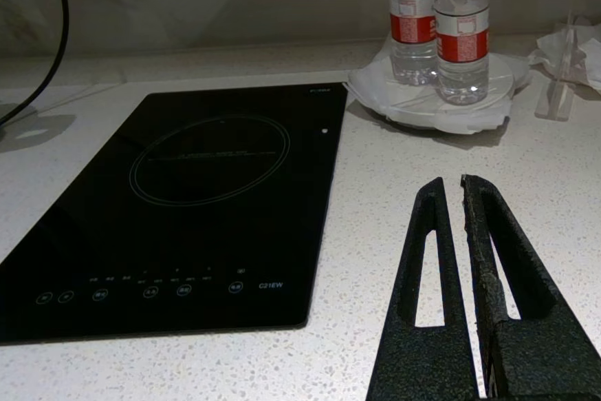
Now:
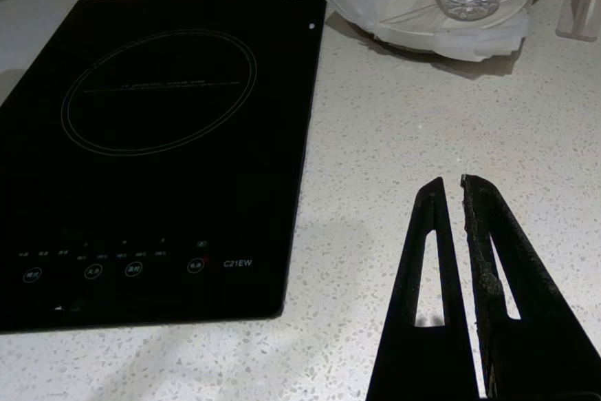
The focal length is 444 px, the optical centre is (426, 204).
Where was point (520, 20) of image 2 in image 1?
[504, 103]
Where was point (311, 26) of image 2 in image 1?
[334, 112]
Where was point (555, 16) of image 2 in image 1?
[534, 103]
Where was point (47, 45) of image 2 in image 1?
[120, 126]
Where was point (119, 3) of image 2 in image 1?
[180, 96]
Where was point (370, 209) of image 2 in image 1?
[381, 245]
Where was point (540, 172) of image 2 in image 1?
[522, 217]
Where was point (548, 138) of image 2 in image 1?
[529, 192]
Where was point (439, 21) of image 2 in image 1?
[438, 105]
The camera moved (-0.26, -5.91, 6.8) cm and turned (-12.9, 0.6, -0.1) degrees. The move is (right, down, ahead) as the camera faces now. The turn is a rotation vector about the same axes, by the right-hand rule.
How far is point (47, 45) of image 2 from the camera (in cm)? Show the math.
Same point in image 1: (120, 126)
Lens distortion: small
Without the rotation = (120, 126) rotated by (12.9, -0.6, 0.1) degrees = (92, 15)
Disparity in x = 92 - 47 = 45 px
Pixels from centre = 92 - 426 = -334 px
Depth = (focal length × move right - pixels from centre × move ahead) / disparity = (444 × (-0.26) - (-334) × 6.8) / 45 = (-115.44 - (-2271.2)) / 45 = 2155.76 / 45 = 47.9 cm
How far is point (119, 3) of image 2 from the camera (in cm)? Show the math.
Same point in image 1: (180, 96)
Lens distortion: small
Without the rotation = (180, 96) rotated by (12.9, -0.6, 0.1) degrees = (152, -20)
Disparity in x = 152 - 119 = 33 px
Pixels from centre = 152 - 426 = -274 px
Depth = (focal length × move right - pixels from centre × move ahead) / disparity = (444 × (-0.26) - (-274) × 6.8) / 33 = (-115.44 - (-1863.2)) / 33 = 1747.76 / 33 = 53.0 cm
